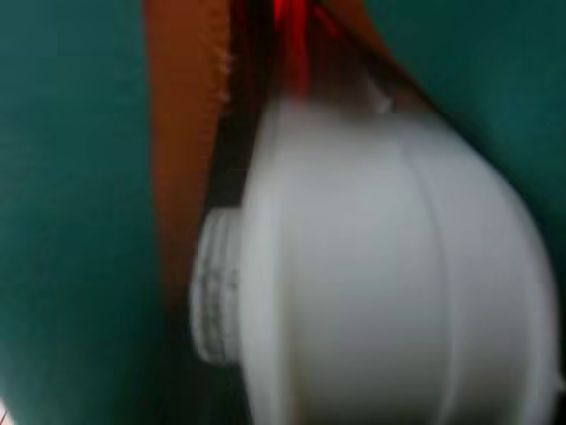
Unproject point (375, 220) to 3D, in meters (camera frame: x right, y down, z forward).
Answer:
(0.013, 0.001, 0.051)

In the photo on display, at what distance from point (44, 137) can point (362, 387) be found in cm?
5.9

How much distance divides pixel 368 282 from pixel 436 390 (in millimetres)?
19

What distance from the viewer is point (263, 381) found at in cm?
5.4

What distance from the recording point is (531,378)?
0.161ft

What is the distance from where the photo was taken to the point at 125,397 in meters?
0.062

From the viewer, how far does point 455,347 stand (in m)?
0.049

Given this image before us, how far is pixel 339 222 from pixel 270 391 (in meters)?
0.029

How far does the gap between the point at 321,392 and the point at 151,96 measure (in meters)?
0.047

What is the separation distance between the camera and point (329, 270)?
5.0cm

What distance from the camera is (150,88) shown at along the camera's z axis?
0.044 m

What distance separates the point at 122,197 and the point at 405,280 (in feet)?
0.143

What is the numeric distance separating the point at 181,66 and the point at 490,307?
0.053m

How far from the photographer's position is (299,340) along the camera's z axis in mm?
53

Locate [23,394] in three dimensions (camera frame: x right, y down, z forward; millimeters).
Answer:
(-44, 31, 58)

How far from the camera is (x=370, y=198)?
2.05 inches

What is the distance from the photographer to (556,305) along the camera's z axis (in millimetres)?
49

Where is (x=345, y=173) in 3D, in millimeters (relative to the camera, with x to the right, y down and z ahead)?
(10, -6, 55)
